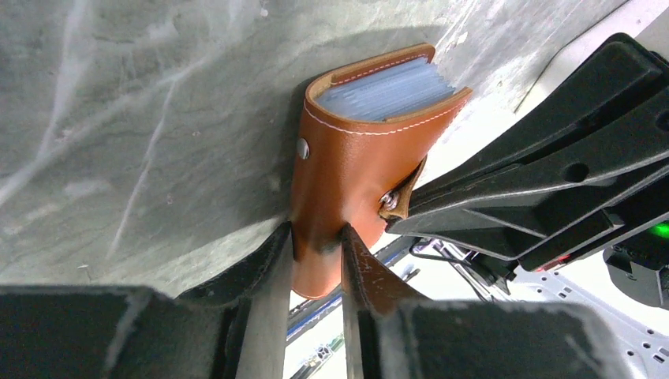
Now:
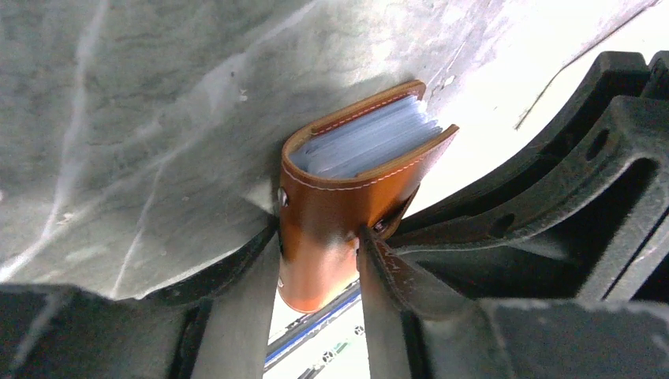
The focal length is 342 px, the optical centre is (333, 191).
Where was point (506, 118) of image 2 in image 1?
[506, 98]
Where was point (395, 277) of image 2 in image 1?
on the gripper
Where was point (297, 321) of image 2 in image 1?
[297, 308]
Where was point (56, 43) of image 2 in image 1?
out of view
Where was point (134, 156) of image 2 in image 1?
[144, 65]
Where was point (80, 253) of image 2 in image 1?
[80, 186]
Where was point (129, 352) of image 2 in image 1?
on the gripper
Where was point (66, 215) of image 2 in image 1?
[66, 132]
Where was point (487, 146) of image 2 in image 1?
[488, 128]
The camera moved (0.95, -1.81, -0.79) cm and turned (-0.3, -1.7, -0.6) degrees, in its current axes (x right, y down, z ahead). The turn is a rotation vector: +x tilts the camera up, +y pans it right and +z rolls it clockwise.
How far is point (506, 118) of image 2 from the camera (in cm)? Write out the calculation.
Match in image 1: (506, 98)
Lens distortion: small
Without the rotation = (506, 98) rotated by (0.3, 1.7, 0.6) degrees = (520, 96)
Disparity in y = 96 - 118 = -22 px
Pixels from centre = 96 - 191 = -95 px
Depth = (focal length * move down - pixels from centre * move ahead) / disparity = (342 * (-1.81) - (-95) * (-0.79)) / (-22) = (-619.02 - 75.05) / (-22) = -694.07 / (-22) = 31.5 cm
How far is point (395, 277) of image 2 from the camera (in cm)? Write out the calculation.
Match in image 1: it moves with the camera, so can't triangulate
Depth by eye ~ 8.8 cm
